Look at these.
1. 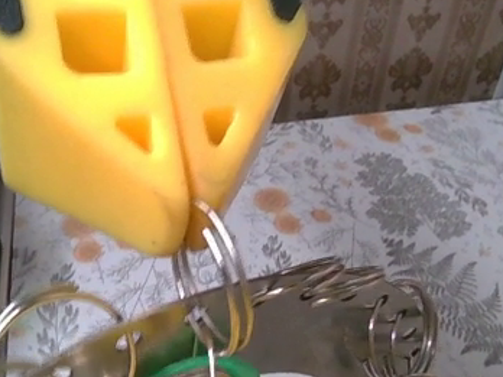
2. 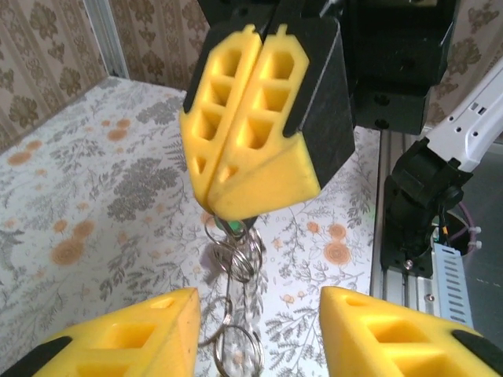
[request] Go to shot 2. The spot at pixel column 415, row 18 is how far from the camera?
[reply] 105 mm.
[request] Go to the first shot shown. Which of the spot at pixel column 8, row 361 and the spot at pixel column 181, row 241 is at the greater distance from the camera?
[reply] The spot at pixel column 8, row 361.
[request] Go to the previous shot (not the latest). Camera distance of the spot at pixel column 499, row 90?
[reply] 901 mm.
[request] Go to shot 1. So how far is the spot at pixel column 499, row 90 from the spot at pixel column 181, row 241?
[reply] 918 mm.
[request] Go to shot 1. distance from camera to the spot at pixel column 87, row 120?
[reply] 76 mm.
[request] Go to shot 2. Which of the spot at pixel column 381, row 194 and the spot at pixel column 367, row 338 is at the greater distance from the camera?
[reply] The spot at pixel column 381, row 194.
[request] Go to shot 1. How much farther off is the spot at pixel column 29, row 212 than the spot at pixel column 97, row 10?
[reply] 493 mm.
